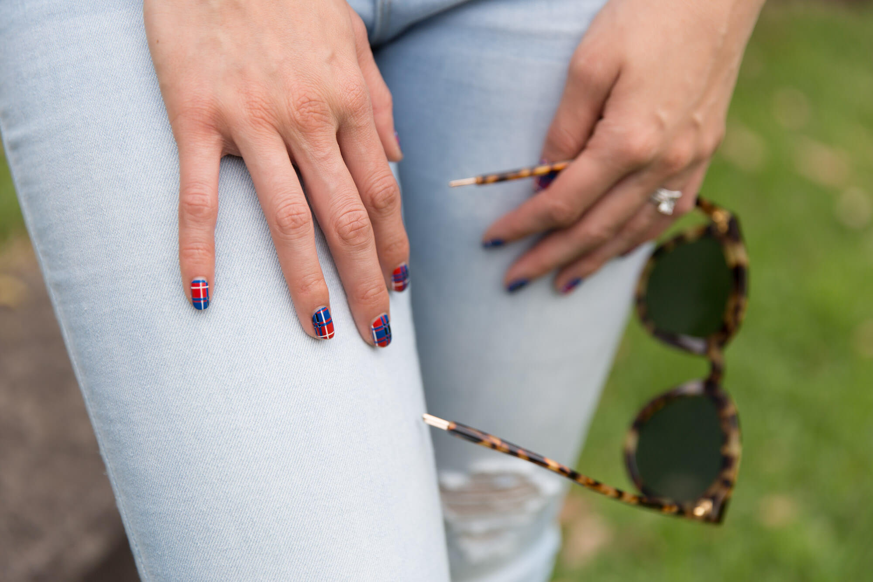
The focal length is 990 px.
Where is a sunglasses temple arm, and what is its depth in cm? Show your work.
Position in the image: (545, 463)
Edge pixels: (423, 416), (676, 512)
Apparent span = sqrt((676 - 423)^2 + (512 - 416)^2) = 271 px
Real span: about 11.0 cm
Distance = focal length * real span / apparent span = 990 * 11.0 / 271 = 40.2 cm
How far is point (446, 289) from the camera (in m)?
0.472
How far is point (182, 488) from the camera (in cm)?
34.8
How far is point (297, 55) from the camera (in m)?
0.354
